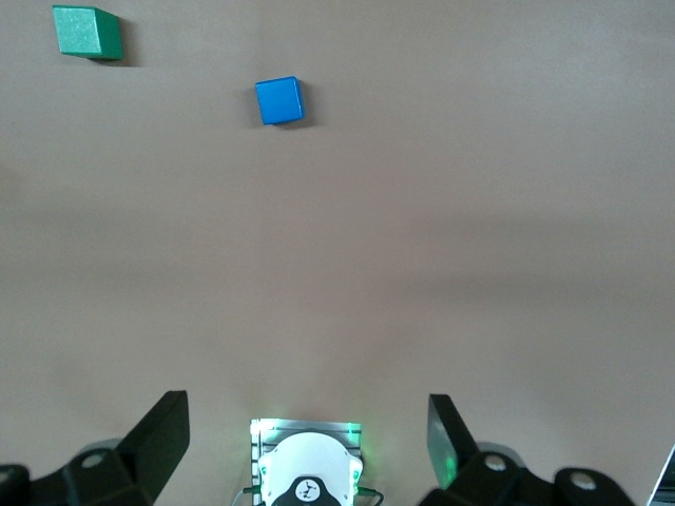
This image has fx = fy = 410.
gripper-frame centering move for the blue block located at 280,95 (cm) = 5.9 left, then 21.3 up
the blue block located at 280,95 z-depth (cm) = 49.2
